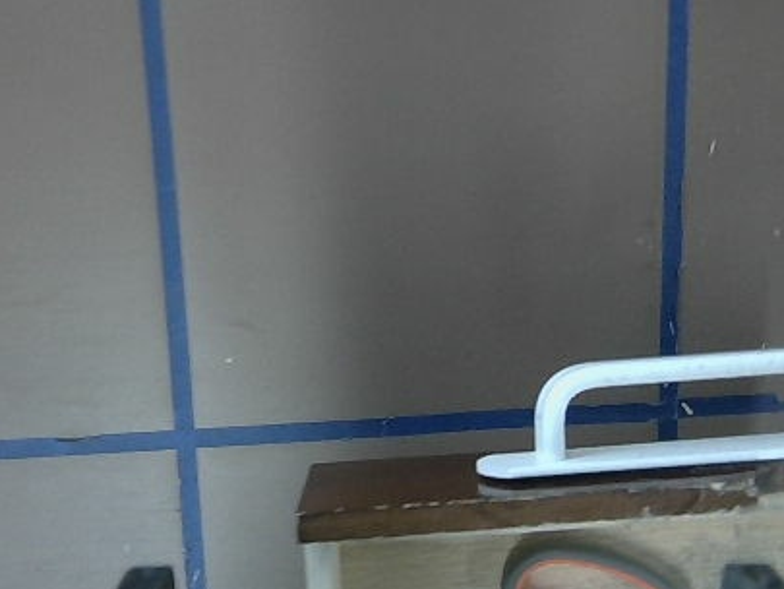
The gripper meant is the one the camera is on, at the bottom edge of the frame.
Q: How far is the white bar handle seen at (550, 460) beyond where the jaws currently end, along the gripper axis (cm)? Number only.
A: 13.2
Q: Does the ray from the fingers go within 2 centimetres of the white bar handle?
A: no
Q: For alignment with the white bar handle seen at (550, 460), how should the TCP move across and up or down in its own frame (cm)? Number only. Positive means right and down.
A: 4.0, 2.3
